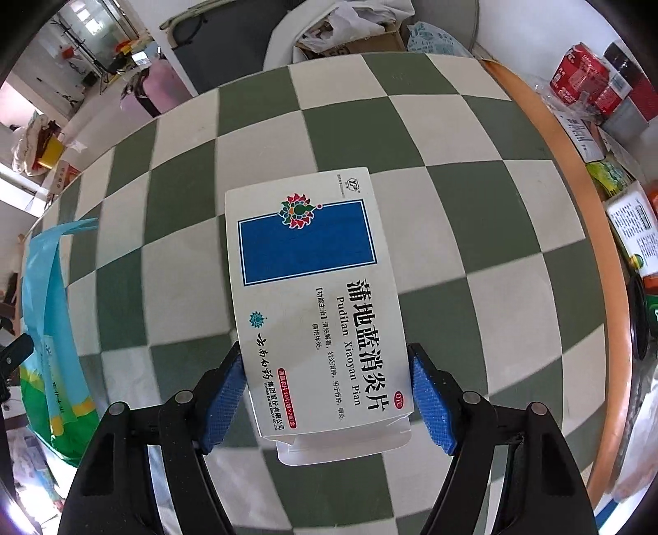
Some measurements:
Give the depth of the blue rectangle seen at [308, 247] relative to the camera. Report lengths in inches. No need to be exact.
Its depth is about 4 in.
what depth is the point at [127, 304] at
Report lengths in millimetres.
159 mm from the camera.
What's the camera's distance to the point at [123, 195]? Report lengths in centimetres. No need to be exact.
Roughly 18 cm.
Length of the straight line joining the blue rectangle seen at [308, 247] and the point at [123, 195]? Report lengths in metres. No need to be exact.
Best guess: 0.22 m.
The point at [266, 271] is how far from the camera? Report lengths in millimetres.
Close to 108 mm.
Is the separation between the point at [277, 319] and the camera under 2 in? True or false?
False.
